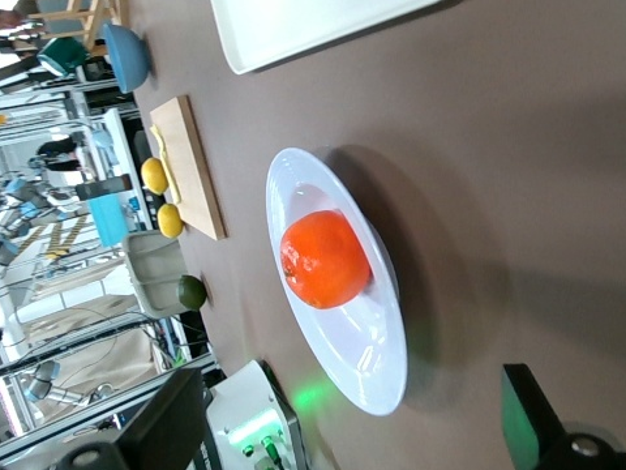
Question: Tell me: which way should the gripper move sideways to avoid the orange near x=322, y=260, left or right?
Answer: right

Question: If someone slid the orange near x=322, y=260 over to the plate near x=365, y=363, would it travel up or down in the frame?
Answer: down

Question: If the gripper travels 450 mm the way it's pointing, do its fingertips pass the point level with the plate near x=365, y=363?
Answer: yes

